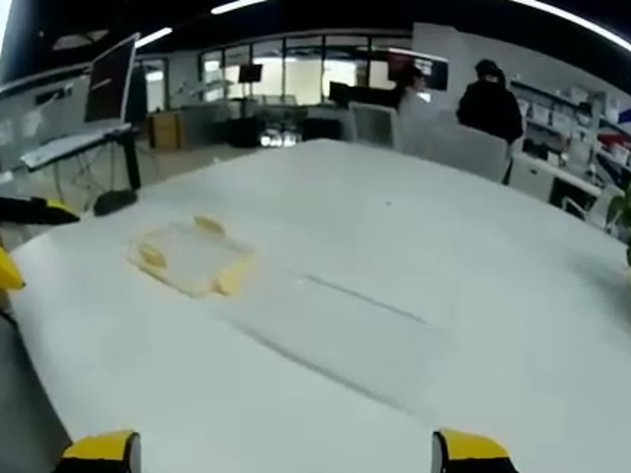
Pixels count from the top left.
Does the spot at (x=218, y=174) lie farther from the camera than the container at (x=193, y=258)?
yep
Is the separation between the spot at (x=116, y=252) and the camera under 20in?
yep
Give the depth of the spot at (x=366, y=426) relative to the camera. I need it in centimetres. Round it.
about 19cm
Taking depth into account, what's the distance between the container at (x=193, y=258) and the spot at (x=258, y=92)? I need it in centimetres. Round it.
about 542cm
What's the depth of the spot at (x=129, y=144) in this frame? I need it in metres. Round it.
about 0.79m
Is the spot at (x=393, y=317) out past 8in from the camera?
yep
